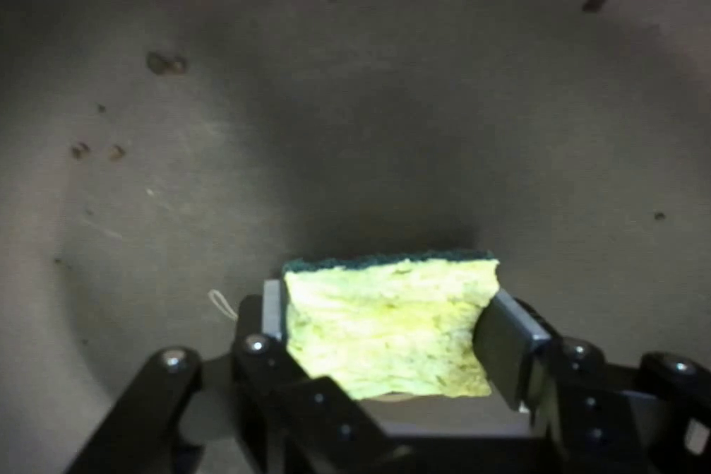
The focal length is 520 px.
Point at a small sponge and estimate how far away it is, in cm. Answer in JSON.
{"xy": [382, 311], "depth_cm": 15.4}
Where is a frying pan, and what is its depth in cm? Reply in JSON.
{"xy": [366, 126], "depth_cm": 14.3}
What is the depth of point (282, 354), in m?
0.12
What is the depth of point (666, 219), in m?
0.15
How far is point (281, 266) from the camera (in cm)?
17.2
